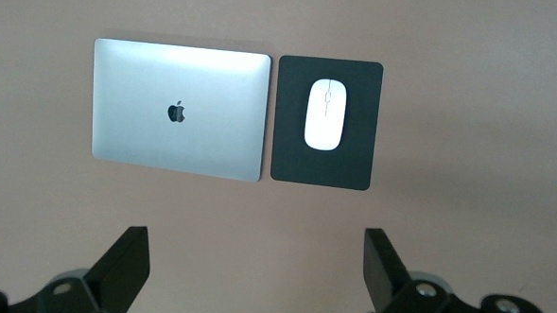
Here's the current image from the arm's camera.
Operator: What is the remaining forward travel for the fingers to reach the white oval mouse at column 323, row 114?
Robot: 42 centimetres.
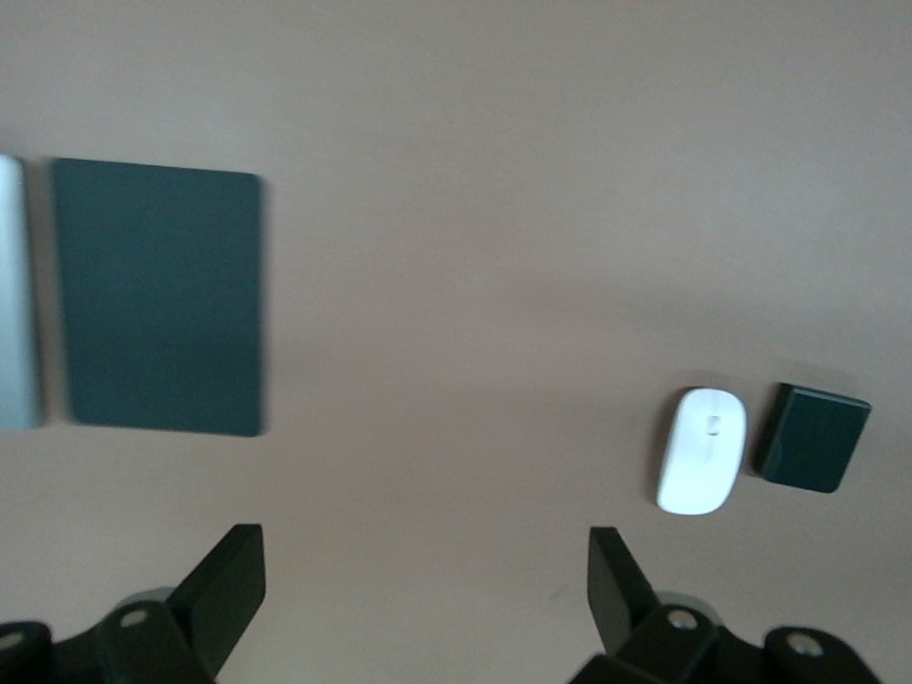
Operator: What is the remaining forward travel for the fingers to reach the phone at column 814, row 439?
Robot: 29 centimetres.
